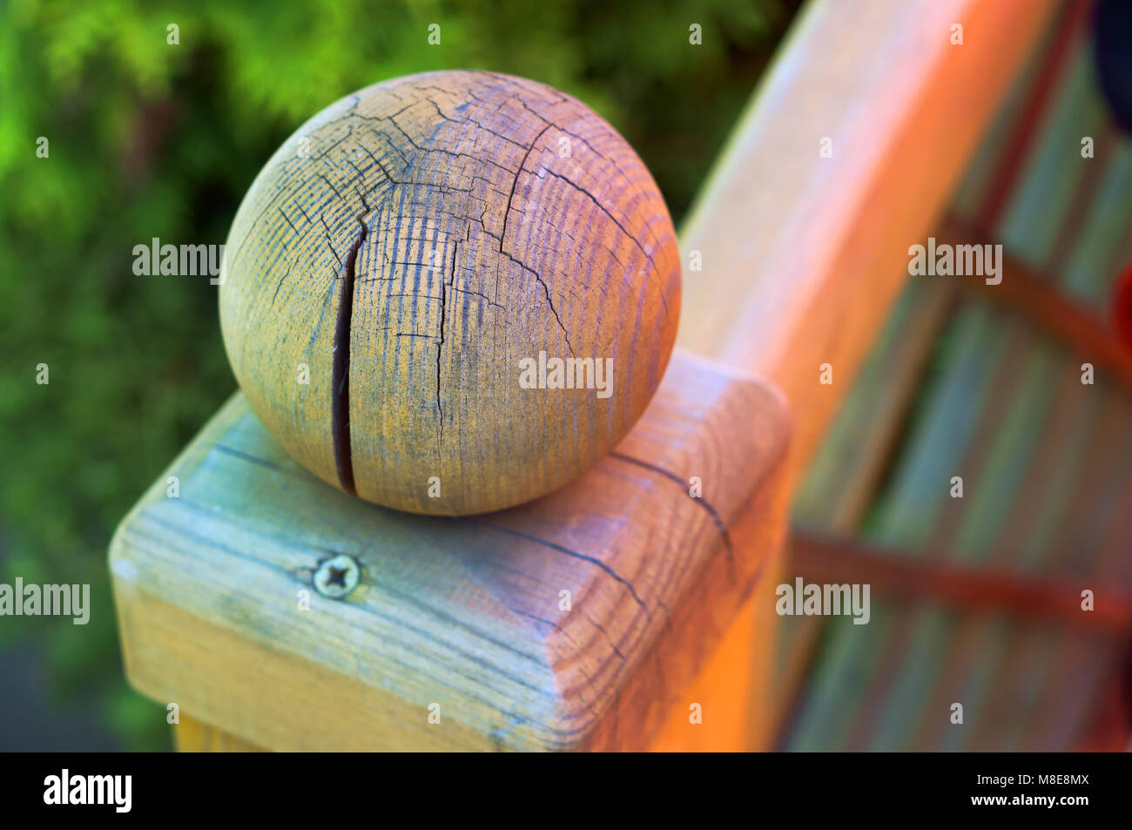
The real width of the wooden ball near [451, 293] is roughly 90 mm.
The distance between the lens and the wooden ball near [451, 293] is 309 mm.
